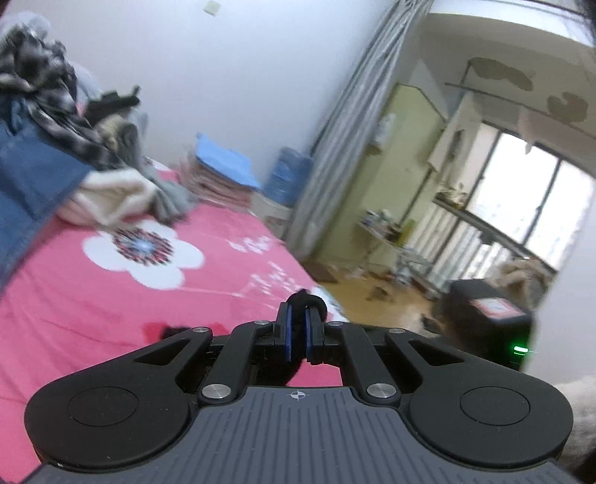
> how far point x=296, y=250 from point x=241, y=84
(in meters) Answer in JSON.
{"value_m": 1.21}
> how far point x=268, y=63 from point x=391, y=62
(in meters) Answer in JSON.
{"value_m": 0.83}
> how far point x=229, y=31 from point x=469, y=211
(in meters) Answer in JSON.
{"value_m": 2.89}
> I want to know how far point x=268, y=63 is from the camera. (in meters) Answer in JSON.
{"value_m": 1.53}
